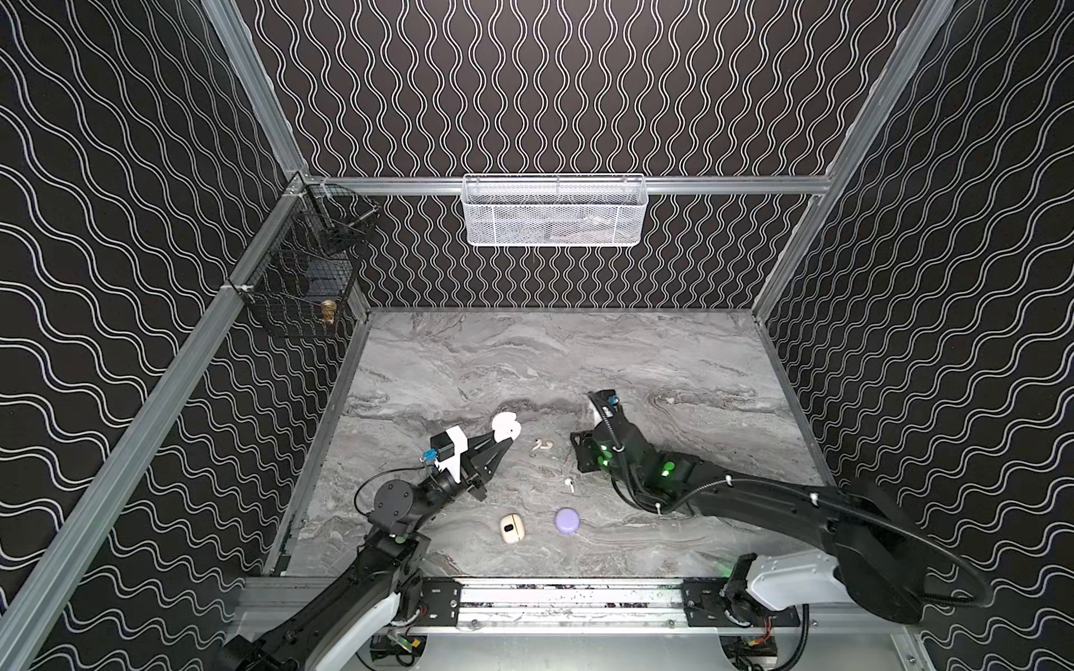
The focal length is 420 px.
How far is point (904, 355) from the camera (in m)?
0.75
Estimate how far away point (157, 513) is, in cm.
59.2
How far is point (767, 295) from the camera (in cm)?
119.6
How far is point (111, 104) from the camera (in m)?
0.52
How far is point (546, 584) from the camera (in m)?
0.79
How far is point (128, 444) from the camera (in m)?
0.53
